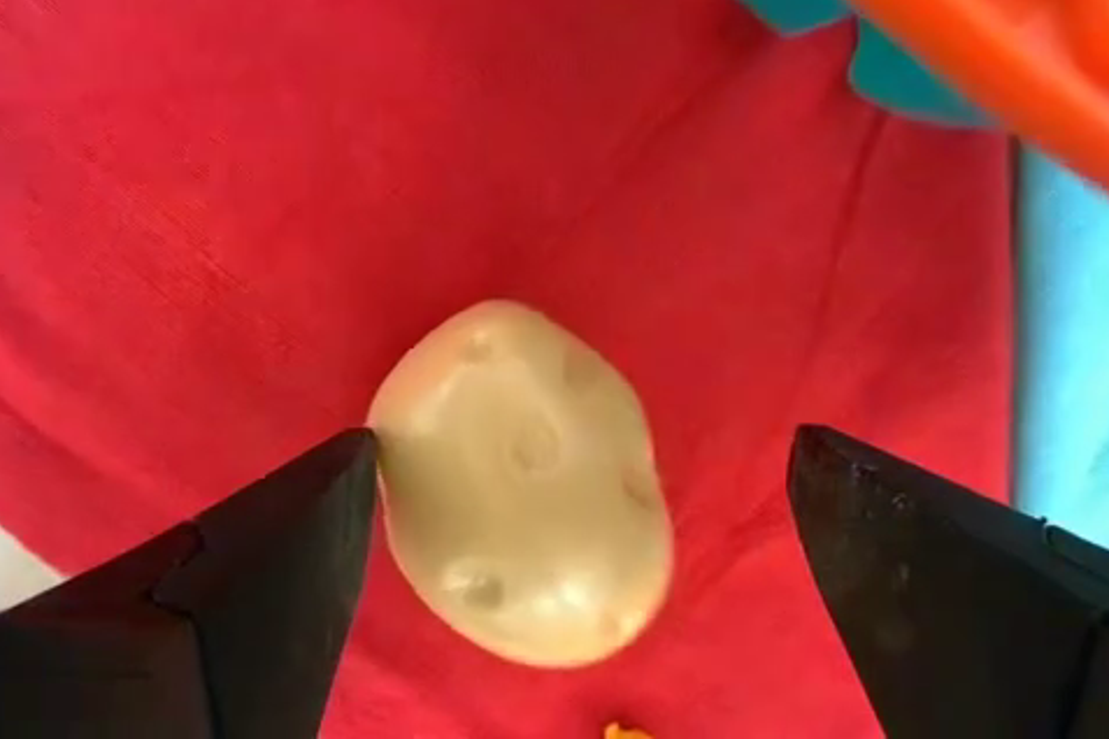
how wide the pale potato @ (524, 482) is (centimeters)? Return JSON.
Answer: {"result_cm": 4.0}
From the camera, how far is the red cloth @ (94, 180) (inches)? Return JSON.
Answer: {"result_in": 4.6}
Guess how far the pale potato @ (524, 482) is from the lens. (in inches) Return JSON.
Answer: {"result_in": 4.1}
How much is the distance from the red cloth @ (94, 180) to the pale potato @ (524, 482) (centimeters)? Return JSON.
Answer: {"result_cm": 8.1}
